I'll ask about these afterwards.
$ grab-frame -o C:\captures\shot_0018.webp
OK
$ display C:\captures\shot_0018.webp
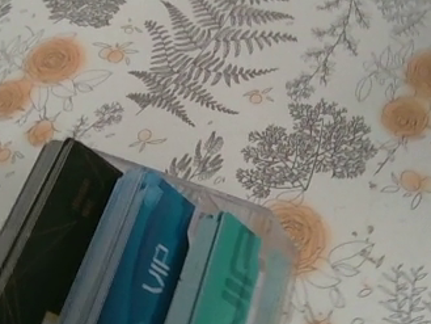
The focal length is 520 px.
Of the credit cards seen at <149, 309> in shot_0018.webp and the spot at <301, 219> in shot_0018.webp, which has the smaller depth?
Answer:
credit cards seen at <149, 309> in shot_0018.webp
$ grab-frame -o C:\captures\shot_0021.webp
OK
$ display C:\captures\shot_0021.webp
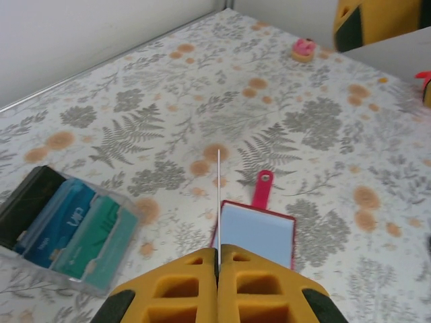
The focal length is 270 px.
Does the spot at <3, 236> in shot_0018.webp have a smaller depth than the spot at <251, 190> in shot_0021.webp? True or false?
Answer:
True.
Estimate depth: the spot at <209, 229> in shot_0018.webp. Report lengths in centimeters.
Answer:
23.3
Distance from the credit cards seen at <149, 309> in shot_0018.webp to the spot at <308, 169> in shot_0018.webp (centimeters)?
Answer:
12.9
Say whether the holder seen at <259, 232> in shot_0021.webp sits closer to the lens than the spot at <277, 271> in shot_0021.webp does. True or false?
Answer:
False.
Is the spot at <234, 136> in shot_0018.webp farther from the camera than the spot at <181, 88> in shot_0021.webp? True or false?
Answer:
False.
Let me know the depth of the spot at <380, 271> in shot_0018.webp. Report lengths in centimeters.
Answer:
27.5
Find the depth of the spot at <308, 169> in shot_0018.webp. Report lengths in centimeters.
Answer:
30.4
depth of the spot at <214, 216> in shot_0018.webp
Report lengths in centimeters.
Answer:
23.5
